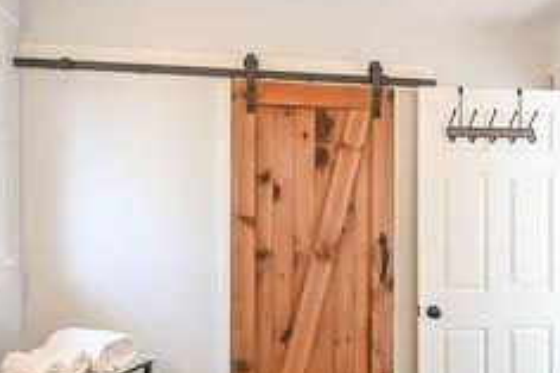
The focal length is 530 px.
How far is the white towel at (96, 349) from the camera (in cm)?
211.4
